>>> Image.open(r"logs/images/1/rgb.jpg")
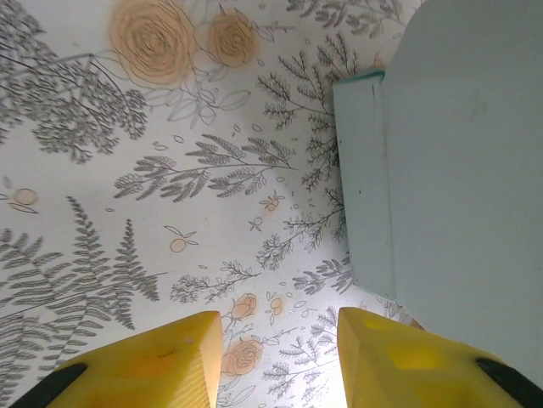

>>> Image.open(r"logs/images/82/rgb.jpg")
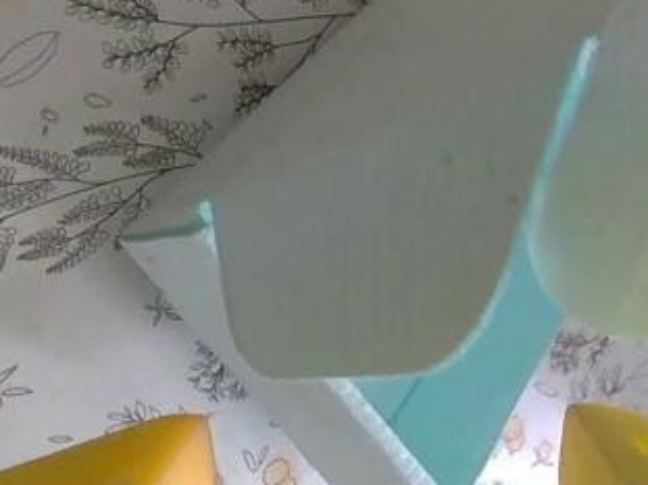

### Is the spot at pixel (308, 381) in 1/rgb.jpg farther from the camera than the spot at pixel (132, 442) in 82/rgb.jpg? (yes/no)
yes

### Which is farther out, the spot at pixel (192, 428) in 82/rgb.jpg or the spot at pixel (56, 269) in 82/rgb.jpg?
spot at pixel (56, 269) in 82/rgb.jpg

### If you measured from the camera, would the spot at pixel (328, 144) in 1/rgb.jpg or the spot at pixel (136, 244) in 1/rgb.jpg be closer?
spot at pixel (136, 244) in 1/rgb.jpg

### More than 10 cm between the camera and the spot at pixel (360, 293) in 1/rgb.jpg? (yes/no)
yes

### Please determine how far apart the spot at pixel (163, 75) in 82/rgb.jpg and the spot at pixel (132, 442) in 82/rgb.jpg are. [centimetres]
15.8

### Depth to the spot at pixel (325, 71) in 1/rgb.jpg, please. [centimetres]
21.8

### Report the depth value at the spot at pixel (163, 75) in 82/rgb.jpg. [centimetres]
22.9

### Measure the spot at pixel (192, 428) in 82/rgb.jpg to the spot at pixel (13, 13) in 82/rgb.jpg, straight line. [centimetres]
15.4

